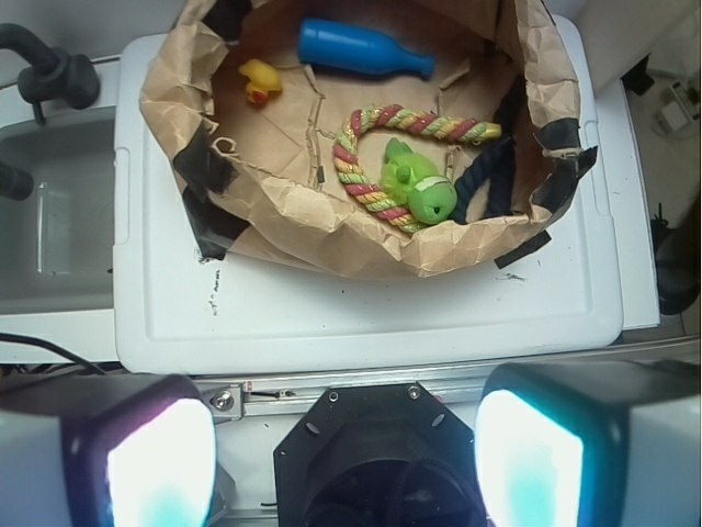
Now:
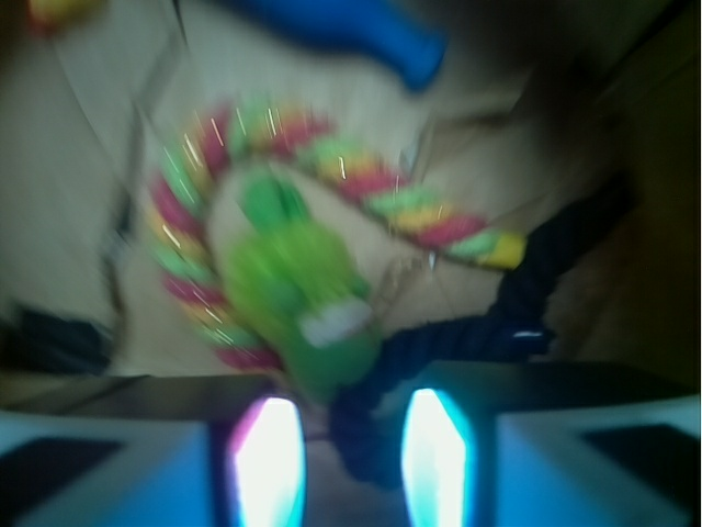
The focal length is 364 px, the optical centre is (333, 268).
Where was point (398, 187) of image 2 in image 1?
[435, 119]
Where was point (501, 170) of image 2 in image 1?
[475, 101]
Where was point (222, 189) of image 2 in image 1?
[359, 146]
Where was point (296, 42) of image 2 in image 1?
[371, 79]
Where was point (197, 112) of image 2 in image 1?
[340, 118]
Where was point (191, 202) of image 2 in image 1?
[354, 153]
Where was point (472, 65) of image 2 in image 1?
[445, 64]
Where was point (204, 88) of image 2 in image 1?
[340, 108]
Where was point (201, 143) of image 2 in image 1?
[352, 127]
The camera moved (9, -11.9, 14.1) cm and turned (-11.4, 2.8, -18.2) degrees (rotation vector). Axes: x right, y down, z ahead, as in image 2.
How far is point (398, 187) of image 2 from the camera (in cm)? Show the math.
Same point in image 1: (435, 119)
Lens distortion: small
Without the rotation = (435, 119) rotated by (11.4, -2.8, 18.2) degrees = (482, 72)
Shift in y = 72 - 187 = -115 px
Pixels from centre = 72 - 268 = -196 px
Depth = (focal length * move down - pixels from centre * move ahead) / shift = (364 * (-11.9) - (-196) * 14.1) / (-115) = (-4331.6 - (-2763.6)) / (-115) = -1568 / (-115) = 13.6 cm
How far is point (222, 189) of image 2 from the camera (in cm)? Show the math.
Same point in image 1: (359, 146)
Lens distortion: small
Without the rotation = (359, 146) rotated by (11.4, -2.8, 18.2) degrees = (395, 74)
Shift in x = 395 - 222 = 173 px
Pixels from centre = 395 - 333 = 62 px
Depth = (focal length * move right - pixels from centre * move ahead) / shift = (364 * 9 - 62 * 14.1) / 173 = (3276 - 874.2) / 173 = 2401.8 / 173 = 13.9 cm
